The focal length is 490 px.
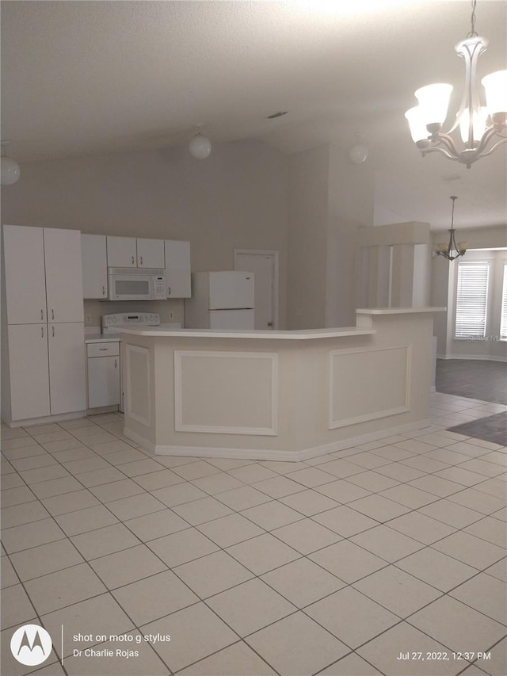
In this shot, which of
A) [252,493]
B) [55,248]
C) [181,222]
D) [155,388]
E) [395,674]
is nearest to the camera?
[395,674]

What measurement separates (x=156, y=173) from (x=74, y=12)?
146 inches

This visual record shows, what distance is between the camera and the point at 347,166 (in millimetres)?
6645

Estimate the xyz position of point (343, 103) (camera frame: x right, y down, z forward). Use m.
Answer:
(0.89, -2.33, 4.91)

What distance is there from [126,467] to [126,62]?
2778 millimetres

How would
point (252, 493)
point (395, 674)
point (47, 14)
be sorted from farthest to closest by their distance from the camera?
point (252, 493) → point (47, 14) → point (395, 674)

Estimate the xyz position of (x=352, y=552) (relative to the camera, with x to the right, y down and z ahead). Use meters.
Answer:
(0.51, 1.11, 2.57)

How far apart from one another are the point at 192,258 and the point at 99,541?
426 cm

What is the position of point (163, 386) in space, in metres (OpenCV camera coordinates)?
(-0.72, 0.39, 3.96)

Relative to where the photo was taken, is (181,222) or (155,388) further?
(181,222)

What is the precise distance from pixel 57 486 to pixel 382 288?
4741 mm

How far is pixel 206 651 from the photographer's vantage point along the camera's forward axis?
6.17 ft

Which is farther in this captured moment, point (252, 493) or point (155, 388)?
point (155, 388)

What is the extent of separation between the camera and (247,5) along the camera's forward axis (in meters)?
2.64

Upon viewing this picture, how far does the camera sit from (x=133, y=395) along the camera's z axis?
14.3 feet

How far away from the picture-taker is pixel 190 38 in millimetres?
2867

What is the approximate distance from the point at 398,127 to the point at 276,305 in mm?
2808

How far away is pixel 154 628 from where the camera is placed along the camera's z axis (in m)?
2.01

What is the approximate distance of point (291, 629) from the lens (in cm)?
200

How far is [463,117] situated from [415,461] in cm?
248

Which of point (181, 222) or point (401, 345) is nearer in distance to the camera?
point (401, 345)

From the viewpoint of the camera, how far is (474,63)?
2.79 metres

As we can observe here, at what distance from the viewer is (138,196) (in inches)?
232
